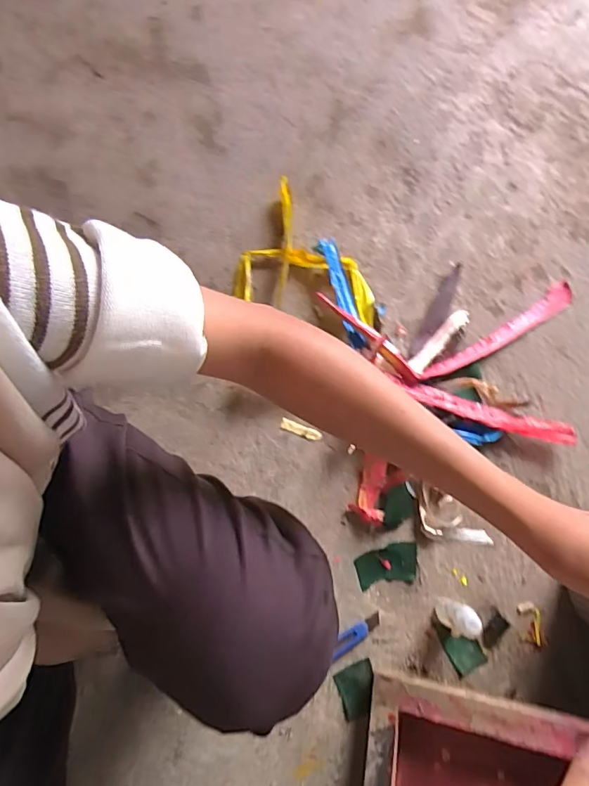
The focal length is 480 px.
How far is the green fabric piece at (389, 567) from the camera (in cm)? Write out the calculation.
Opposite edges: (355, 570), (417, 559)
True span ≈ 9.4 cm
Span in the image = √((417 - 355)² + (570 - 559)²) = 63 px
Distance = focal length × true span / span in the image = 480 × 9.4 / 63 = 71.6 cm
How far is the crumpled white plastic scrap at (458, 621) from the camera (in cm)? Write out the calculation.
Opposite edges: (433, 609), (483, 628)
True span ≈ 7.1 cm
Span in the image = √((483 - 433)² + (628 - 609)²) = 53 px
Distance = focal length × true span / span in the image = 480 × 7.1 / 53 = 64.3 cm
